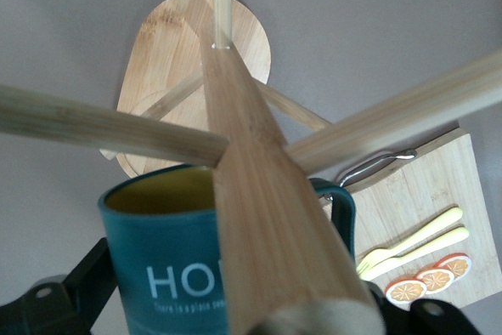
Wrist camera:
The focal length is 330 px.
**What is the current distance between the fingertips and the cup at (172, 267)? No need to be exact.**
0.06 meters

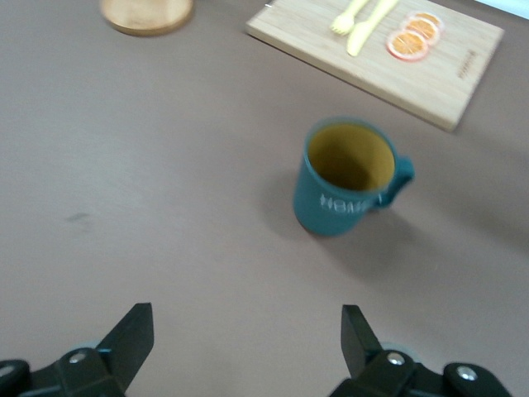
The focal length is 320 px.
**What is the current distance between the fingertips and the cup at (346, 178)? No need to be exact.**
0.22 meters

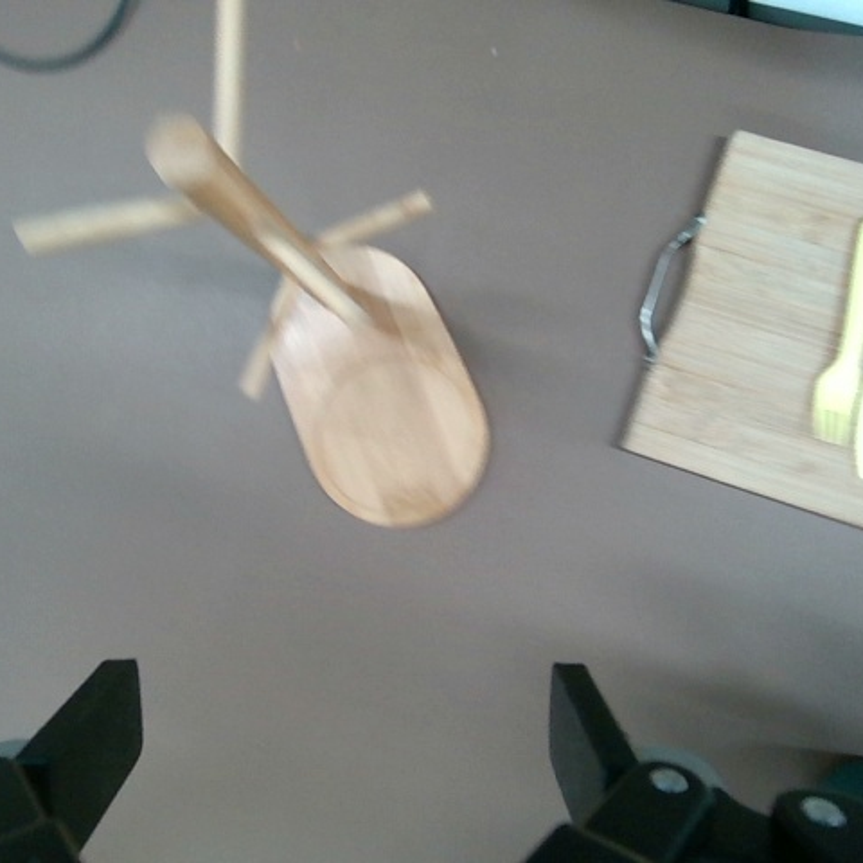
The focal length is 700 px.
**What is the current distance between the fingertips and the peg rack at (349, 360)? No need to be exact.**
0.39 meters

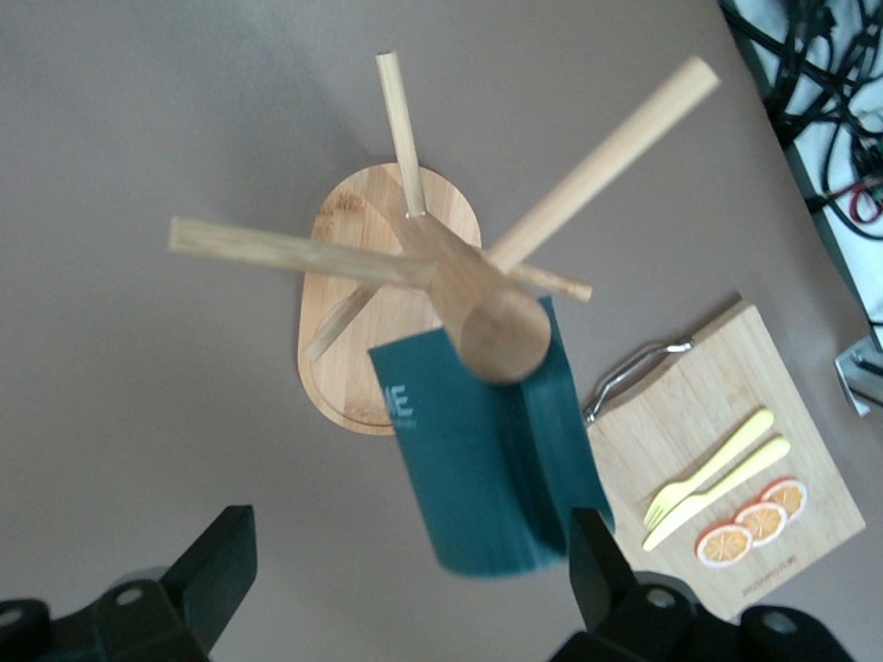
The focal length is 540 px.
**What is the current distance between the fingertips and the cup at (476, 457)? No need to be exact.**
0.03 meters

